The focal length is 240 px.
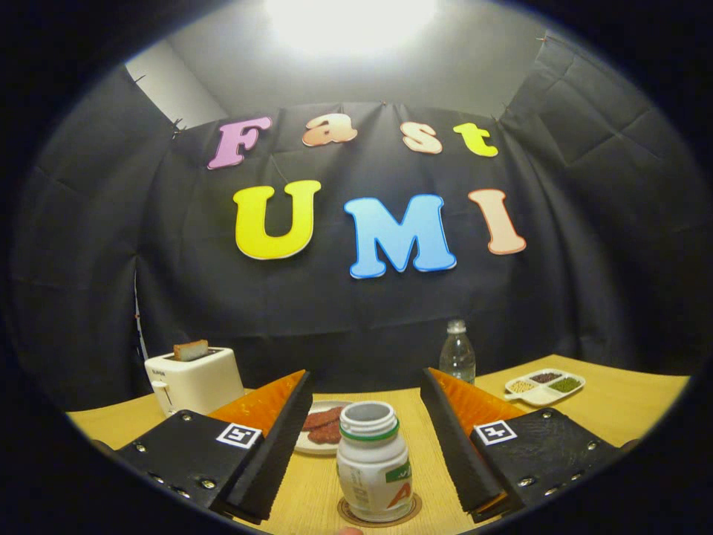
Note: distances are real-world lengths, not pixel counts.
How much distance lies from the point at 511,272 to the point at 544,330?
0.952ft

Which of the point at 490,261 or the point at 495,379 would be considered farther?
the point at 490,261

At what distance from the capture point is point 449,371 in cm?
31.9

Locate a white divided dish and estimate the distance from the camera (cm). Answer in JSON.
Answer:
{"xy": [545, 386], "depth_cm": 29.2}

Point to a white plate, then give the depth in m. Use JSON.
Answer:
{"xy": [317, 449], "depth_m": 0.203}

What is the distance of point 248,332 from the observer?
646mm

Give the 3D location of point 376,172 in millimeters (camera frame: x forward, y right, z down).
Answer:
(782, 66, -379)

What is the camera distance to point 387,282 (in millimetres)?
692

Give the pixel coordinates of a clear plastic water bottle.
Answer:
(457,351)

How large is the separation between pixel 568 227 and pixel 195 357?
1238 mm

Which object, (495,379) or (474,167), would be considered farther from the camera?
(474,167)

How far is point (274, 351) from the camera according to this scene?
63.9 centimetres

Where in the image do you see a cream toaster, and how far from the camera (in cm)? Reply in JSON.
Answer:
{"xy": [193, 380], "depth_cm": 29.4}

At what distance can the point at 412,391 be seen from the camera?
1.317 ft

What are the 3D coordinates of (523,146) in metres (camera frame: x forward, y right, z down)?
(0.836, 0.794, -0.692)

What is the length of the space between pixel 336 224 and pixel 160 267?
2.151ft

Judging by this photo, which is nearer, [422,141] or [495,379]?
[495,379]

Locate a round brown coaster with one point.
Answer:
[379, 523]

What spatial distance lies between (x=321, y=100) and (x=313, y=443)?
1370 mm

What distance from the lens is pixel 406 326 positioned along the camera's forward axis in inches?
26.12

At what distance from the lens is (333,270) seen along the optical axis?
696 mm

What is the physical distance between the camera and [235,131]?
81.0cm
